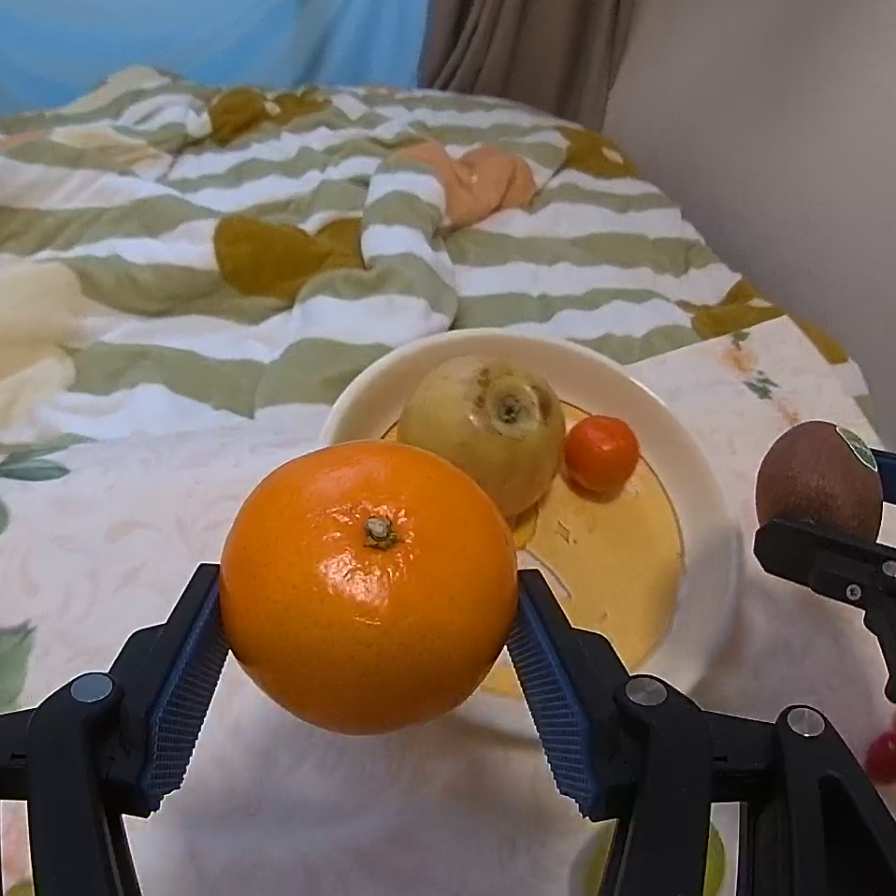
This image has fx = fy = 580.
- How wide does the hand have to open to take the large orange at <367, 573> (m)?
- About 0.051 m
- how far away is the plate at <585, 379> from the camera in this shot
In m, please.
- About 0.294 m
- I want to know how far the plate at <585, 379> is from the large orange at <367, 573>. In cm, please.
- About 24.2 cm
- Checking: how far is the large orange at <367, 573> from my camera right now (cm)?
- About 8.7 cm
